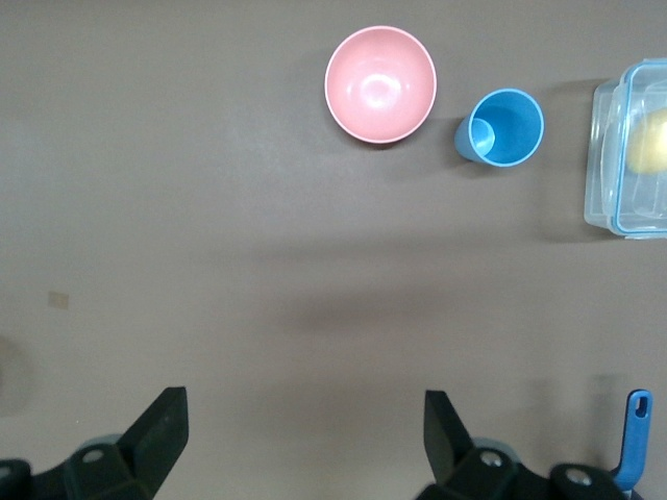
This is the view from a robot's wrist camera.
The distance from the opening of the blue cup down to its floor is 4 in.
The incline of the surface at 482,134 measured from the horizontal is 4 degrees.
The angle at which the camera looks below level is 81 degrees.
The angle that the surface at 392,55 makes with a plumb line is 45 degrees.
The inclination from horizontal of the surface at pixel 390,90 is 12 degrees.
